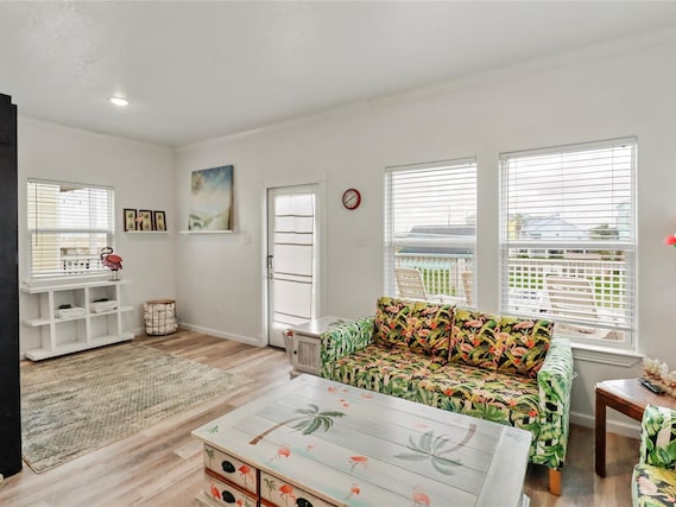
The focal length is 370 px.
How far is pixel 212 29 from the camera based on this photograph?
2360mm

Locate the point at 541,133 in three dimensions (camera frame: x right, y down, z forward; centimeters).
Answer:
(154, -91, 272)

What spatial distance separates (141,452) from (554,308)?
9.97 feet

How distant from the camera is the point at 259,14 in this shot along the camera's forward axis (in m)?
2.20

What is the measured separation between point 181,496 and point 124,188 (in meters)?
4.30

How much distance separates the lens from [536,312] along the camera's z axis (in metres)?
2.80

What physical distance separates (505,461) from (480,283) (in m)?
1.77

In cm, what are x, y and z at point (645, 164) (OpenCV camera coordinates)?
(205, -59, 236)

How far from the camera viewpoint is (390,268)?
3543mm

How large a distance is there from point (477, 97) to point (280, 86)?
1680 mm

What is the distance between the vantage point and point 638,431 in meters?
2.40

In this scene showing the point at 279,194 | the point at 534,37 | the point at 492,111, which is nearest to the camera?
the point at 534,37

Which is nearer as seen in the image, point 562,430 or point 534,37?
point 562,430

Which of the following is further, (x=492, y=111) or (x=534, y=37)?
(x=492, y=111)

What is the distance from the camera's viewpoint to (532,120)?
276cm

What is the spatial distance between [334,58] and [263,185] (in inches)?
82.3

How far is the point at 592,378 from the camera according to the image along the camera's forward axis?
2554 mm

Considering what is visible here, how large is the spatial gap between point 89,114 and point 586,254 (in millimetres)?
4902

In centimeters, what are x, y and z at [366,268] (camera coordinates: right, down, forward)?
(29, 15, 365)

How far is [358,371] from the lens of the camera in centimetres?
256

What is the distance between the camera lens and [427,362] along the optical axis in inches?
103

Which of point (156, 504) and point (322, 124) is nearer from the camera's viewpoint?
point (156, 504)

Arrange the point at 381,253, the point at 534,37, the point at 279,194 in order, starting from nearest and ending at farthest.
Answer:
the point at 534,37 < the point at 381,253 < the point at 279,194
